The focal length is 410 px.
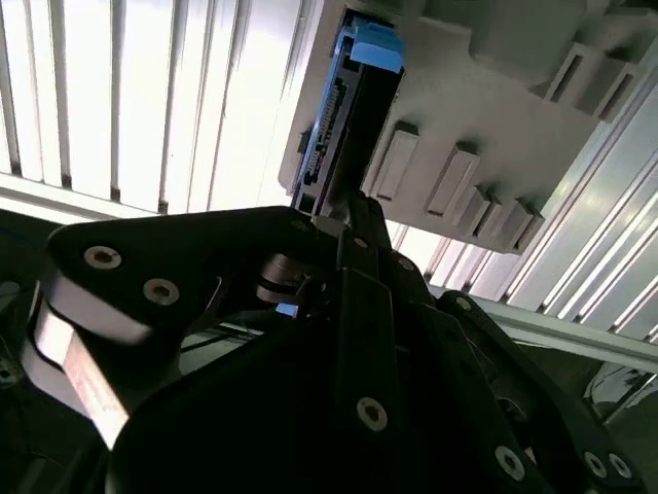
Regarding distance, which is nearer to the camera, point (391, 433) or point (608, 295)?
point (391, 433)

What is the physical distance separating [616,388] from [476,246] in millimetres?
1430

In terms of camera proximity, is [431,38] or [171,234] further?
[431,38]

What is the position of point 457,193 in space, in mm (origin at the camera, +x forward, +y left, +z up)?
(306, -97, 38)

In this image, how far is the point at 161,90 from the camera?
0.955 feet

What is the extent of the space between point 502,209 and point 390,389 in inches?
11.09

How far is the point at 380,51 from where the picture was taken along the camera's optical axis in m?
0.123

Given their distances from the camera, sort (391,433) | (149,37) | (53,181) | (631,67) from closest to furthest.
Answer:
(391,433), (631,67), (149,37), (53,181)

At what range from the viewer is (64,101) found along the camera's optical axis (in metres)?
0.298

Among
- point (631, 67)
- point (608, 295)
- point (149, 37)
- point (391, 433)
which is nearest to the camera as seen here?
point (391, 433)

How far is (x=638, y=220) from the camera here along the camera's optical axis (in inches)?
13.02

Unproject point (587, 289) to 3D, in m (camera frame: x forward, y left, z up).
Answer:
(0.370, -0.238, -0.041)

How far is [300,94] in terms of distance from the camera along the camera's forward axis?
0.284 metres

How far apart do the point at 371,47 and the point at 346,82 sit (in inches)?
0.68

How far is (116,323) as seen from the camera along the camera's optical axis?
6.8 centimetres

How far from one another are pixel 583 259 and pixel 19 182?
0.484m

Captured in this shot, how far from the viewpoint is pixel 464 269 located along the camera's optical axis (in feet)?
1.190

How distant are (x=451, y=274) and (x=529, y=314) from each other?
9.4cm

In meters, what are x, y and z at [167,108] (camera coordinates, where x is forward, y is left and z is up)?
(0.298, 0.119, 0.100)

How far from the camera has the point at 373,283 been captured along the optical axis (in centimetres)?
10.1

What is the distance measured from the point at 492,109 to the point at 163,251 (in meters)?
0.264

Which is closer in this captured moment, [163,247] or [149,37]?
[163,247]

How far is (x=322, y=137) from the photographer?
15.0cm
